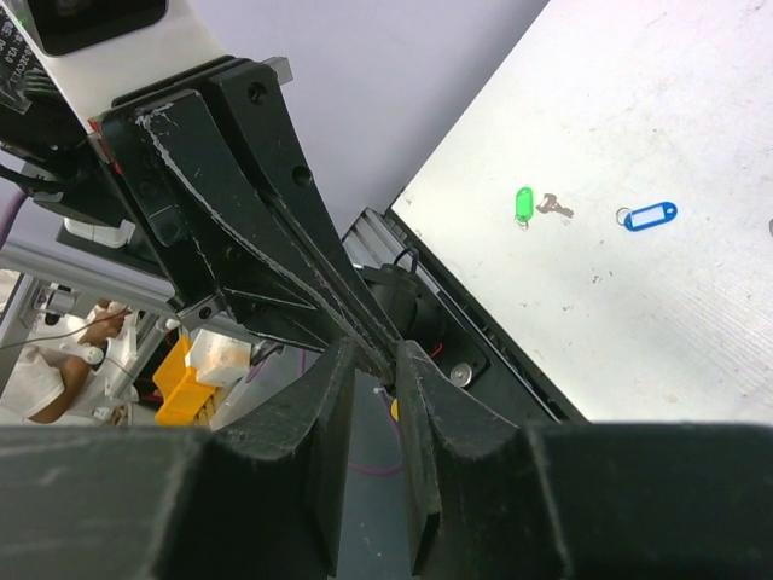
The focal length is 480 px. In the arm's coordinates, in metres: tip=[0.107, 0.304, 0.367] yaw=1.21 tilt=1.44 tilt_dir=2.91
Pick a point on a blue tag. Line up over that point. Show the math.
Blue tag: pixel (650, 215)
Where the gripper would land: (699, 475)
Offset right in the image: about 0.029 m, after correcting for the viewing angle (in raw pixels, the point is left of the landing spot)
Offset up in the image: about 0.243 m
Image right, in the arm's axes = (cos(yaw), sin(yaw)) = (cos(1.21), sin(1.21)) = (0.353, 0.936)
Image up, in the arm's axes = (-sin(yaw), cos(yaw)) = (-0.936, 0.353)
Move = offset right * image right + offset up * image up = 0.029 * (0.353, 0.936) + 0.243 * (-0.936, 0.353) = (-0.217, 0.113) m
Goal = tip + move = (0.107, 0.304) + (-0.217, 0.113) = (-0.110, 0.417) m
Length of the move = sqrt((-0.217)^2 + 0.113^2) = 0.245 m
Lined up before moving (within 0.02 m)? 0.245 >= 0.02, so no
